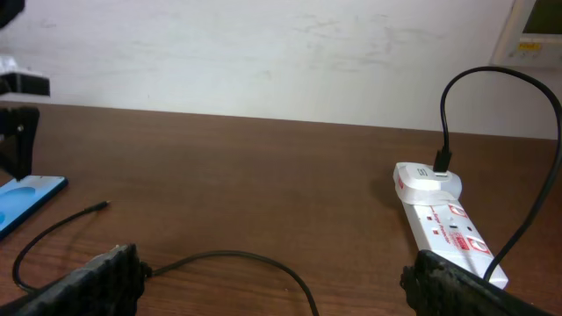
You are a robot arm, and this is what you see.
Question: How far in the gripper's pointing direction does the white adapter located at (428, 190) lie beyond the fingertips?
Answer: About 8.6 inches.

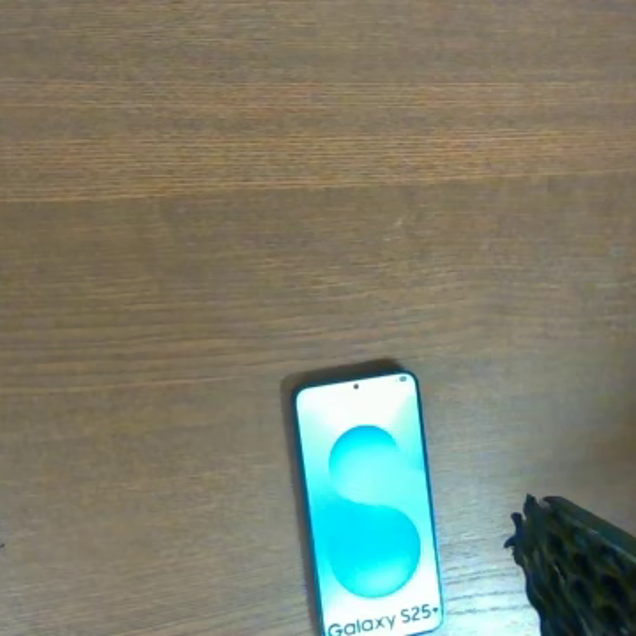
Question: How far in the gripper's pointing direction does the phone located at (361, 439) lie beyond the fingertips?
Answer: About 7.7 inches.

